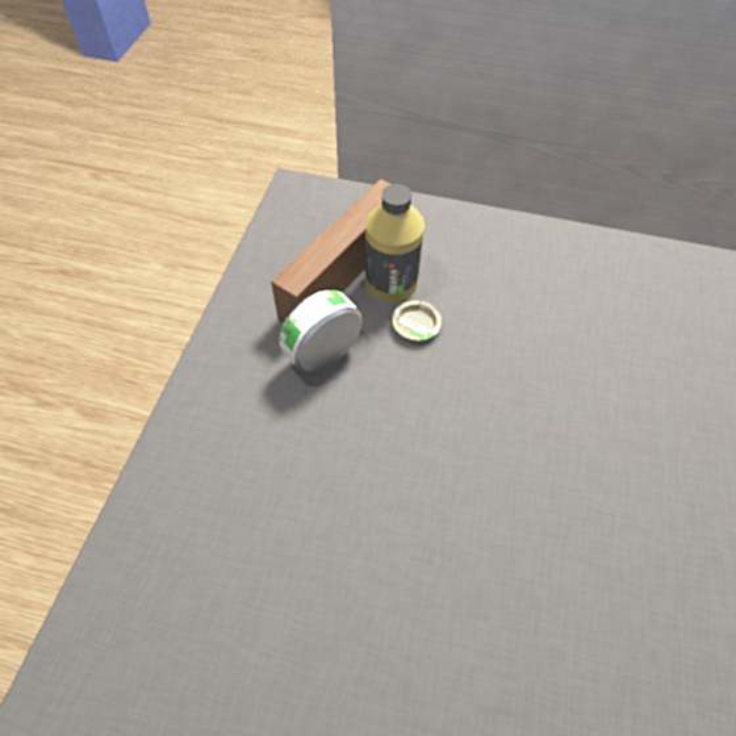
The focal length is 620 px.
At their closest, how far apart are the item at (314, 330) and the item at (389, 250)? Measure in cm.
5.4
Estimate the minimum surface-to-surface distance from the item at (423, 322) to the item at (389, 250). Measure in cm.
1.2
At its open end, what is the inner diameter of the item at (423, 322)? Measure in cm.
4.4
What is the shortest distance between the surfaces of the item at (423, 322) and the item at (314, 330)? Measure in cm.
4.4
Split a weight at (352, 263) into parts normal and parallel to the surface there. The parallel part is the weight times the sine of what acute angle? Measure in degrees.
90
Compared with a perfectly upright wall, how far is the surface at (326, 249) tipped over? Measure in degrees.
90
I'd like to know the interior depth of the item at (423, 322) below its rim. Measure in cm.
0.8
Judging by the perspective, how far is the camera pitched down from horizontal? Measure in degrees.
57
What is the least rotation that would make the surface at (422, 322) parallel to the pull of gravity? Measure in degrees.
90
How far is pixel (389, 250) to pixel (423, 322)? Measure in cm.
9.6
